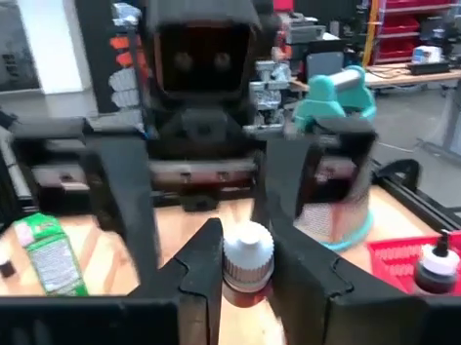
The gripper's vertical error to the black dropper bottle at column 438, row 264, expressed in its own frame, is 12.5 cm down.
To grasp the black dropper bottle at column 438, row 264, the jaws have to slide right.
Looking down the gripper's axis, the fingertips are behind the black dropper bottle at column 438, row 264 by 15.0 cm.
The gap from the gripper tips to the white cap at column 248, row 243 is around 2.4 cm.
